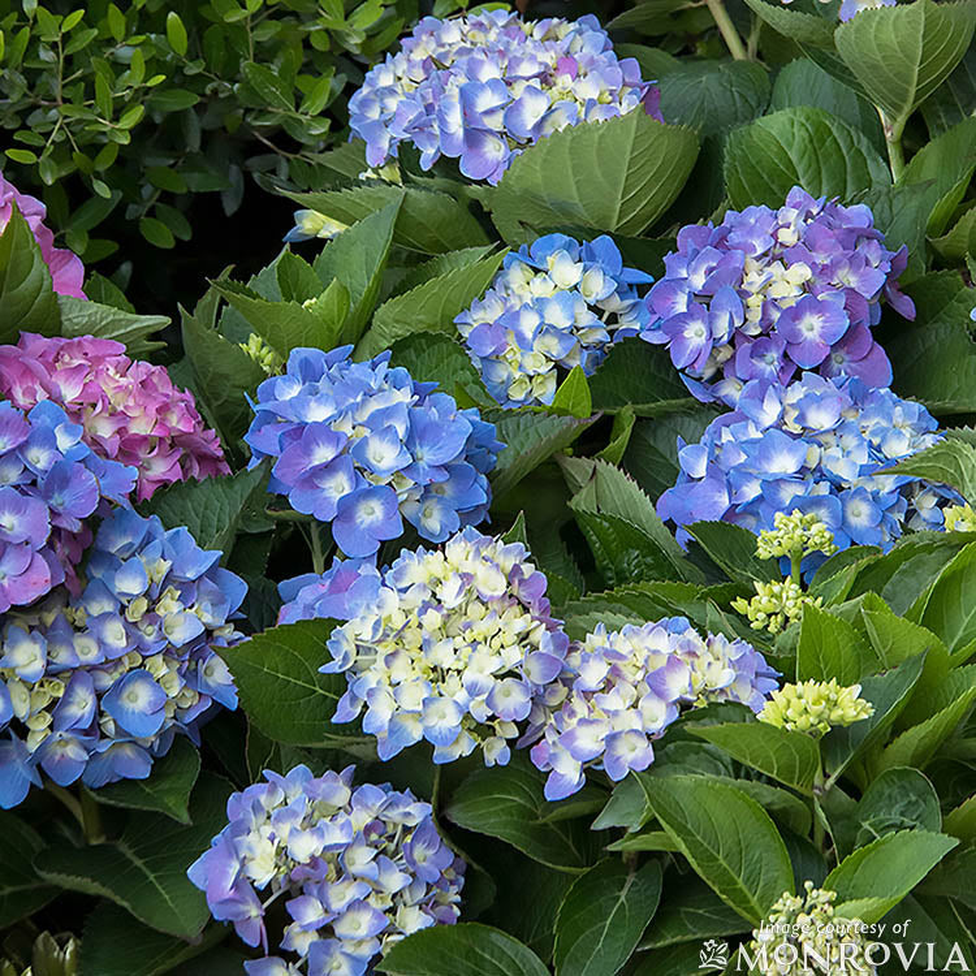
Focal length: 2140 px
| the hydrangea floret at pixel (492,89) major axis length | 17 cm |
| camera range to the hydrangea floret at pixel (492,89) | 118 cm |
| the hydrangea floret at pixel (492,89)–the green leaf at pixel (596,176) distance | 8 cm |
